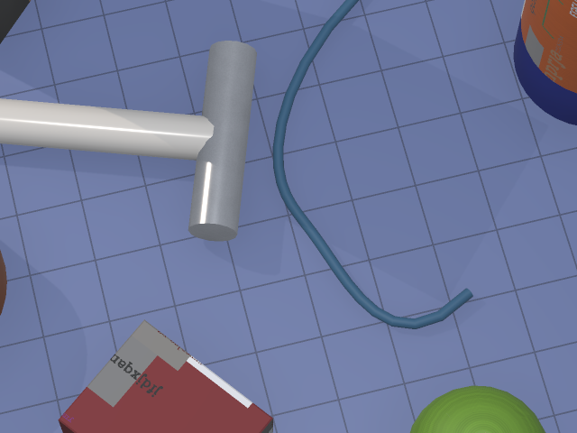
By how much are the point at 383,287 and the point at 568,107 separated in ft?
0.474

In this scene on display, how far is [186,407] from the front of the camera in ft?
3.500

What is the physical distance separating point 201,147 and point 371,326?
0.135 meters

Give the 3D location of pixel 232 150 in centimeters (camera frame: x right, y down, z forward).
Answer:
(-3.1, -3.6, 112.4)

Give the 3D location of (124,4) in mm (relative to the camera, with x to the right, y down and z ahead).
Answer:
(-94, -122, 1184)

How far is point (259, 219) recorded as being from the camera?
44.71 inches

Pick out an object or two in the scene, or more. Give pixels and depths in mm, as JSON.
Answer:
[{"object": "hammer", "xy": [163, 135], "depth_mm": 1127}]

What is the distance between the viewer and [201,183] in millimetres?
1118

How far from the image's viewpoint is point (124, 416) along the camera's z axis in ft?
3.494

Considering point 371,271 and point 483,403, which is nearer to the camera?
point 483,403

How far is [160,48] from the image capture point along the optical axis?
117.4 cm

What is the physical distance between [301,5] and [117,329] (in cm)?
22.1

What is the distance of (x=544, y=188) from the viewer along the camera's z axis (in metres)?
1.143

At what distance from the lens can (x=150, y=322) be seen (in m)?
1.113

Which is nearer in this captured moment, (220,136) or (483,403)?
(483,403)

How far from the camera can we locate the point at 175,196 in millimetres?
1141

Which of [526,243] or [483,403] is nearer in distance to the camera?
[483,403]

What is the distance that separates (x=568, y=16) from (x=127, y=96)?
261mm
